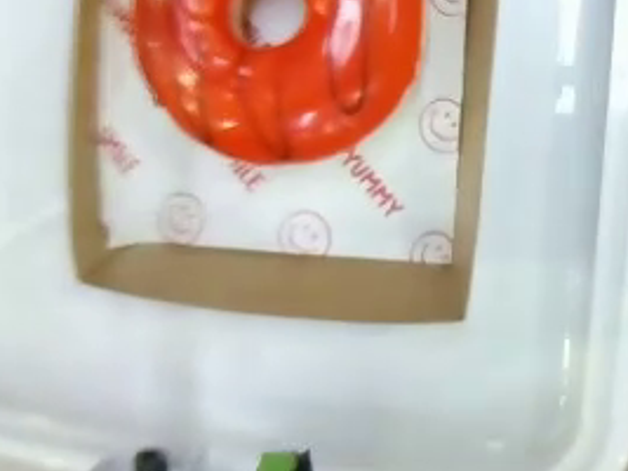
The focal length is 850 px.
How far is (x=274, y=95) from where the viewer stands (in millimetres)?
248

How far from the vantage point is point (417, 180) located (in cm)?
27.8

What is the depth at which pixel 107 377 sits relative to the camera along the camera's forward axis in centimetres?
32.3

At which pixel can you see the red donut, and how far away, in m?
(281, 43), 0.247 m

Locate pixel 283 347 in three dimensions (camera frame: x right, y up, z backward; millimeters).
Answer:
(-11, -39, -301)

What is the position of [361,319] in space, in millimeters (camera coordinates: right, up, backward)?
(14, -26, -260)

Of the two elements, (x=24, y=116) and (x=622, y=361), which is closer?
(x=622, y=361)

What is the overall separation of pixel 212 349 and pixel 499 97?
13.6 cm

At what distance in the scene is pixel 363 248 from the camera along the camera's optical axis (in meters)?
0.286

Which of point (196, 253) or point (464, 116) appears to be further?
point (196, 253)

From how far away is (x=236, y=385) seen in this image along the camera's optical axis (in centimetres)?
30.8

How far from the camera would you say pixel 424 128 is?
0.894 ft

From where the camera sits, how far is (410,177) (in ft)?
0.914

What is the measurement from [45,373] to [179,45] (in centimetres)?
15.2

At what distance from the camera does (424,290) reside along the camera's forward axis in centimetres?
26.9

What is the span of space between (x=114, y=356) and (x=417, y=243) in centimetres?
12.6

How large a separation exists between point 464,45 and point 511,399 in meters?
0.119

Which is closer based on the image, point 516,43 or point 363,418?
point 516,43
